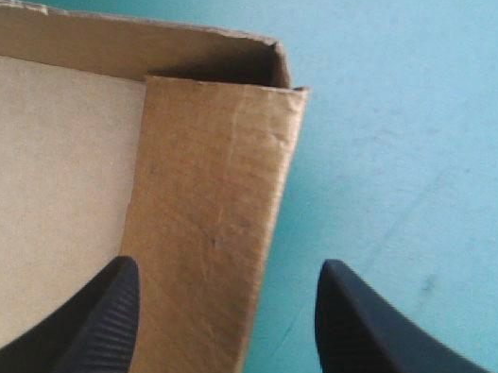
1. What two moves in the plane normal to the approach direction would put the TCP in line with the box at pixel 81,133? Give it in m.
Left 0.071 m / up 0.007 m
2. Moving forward 0.07 m along where it's aimed, does the hand stay short of the box at pixel 81,133? Answer yes or no.
Yes
